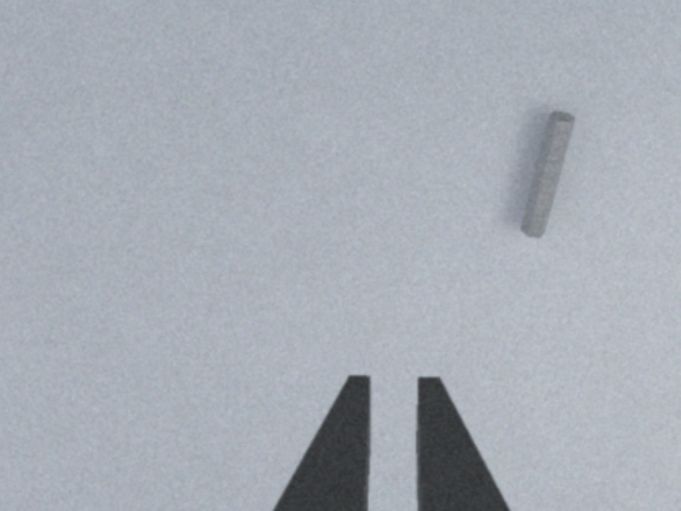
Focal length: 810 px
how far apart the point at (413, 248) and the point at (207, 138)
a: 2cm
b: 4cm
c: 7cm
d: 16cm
c
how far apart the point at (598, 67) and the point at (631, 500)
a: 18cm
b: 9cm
a
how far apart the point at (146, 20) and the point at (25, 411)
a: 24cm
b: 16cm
b
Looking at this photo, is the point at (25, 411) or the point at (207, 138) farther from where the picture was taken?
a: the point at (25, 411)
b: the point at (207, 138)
a
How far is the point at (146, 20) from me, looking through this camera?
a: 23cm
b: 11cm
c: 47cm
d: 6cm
a
